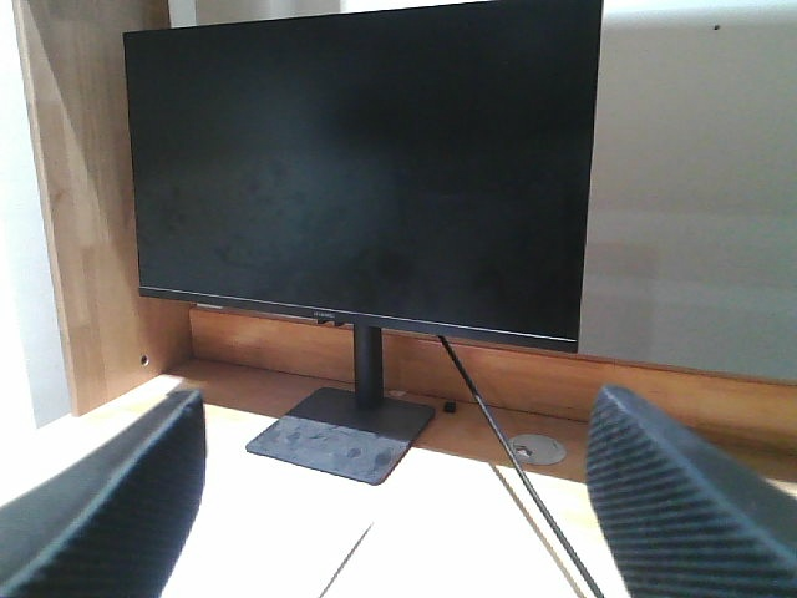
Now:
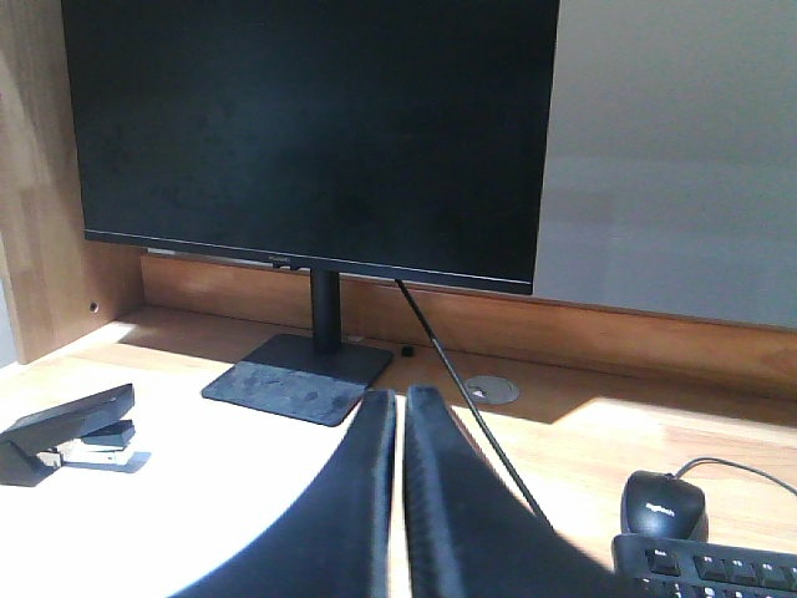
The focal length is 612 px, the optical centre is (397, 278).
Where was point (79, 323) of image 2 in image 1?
[130, 376]
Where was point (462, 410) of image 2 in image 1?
[508, 471]
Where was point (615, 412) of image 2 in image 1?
hidden
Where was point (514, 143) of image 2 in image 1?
[557, 202]
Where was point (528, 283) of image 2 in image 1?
[574, 341]
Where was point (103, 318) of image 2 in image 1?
[153, 371]
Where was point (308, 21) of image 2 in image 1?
[355, 90]
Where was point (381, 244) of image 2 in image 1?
[424, 301]
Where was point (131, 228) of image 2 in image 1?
[183, 285]
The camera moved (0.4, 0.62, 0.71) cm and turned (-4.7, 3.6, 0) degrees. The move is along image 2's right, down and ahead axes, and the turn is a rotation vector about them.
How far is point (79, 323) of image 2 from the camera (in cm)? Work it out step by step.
Same point in image 1: (130, 376)
Lens distortion: small
Corrected for the turn = (130, 376) rotated by (4.7, -3.6, 0) degrees = (86, 327)
Shift in x = 86 - 79 = 7 px, too small to triangulate
Estimated depth ≈ 84.9 cm
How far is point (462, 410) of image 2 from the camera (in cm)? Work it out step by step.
Same point in image 1: (508, 471)
Lens distortion: small
Corrected for the turn = (508, 471) rotated by (4.7, -3.6, 0) degrees = (467, 416)
Shift in y = 416 - 410 = 6 px, too small to triangulate
Estimated depth ≈ 67.4 cm
